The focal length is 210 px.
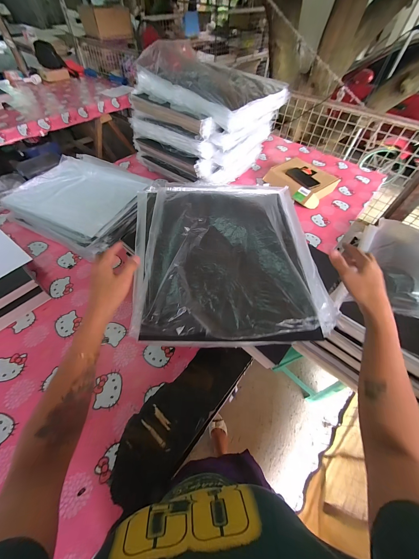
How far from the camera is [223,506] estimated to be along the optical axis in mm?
245

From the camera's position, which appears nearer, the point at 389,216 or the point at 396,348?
the point at 396,348

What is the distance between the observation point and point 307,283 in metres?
0.495

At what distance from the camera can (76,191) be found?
0.964 meters

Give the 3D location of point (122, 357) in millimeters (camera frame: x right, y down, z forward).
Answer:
(-251, 223, 601)

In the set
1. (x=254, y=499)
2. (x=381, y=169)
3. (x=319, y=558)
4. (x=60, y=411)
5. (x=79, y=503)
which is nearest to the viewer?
(x=319, y=558)

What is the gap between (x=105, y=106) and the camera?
1979 millimetres

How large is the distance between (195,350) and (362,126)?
1.584 metres

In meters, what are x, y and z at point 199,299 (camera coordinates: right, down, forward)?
(-0.022, 0.046, 0.475)

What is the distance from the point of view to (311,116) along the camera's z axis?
53.86 inches

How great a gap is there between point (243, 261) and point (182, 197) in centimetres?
29.6

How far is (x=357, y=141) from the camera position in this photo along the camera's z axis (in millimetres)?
1295

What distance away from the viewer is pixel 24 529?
23.1 centimetres

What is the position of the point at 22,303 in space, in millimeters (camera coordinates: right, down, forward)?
(-592, 76, 663)

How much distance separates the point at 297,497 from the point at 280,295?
4.349ft

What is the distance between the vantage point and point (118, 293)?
35.0cm

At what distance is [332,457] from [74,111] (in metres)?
3.040

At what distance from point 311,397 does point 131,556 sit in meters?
1.440

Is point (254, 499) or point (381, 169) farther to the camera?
point (381, 169)

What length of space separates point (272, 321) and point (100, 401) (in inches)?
18.89

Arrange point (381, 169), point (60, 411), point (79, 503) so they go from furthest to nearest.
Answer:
point (381, 169), point (79, 503), point (60, 411)

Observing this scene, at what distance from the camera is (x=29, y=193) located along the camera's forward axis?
3.084 feet

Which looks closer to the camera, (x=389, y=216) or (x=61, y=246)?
(x=61, y=246)
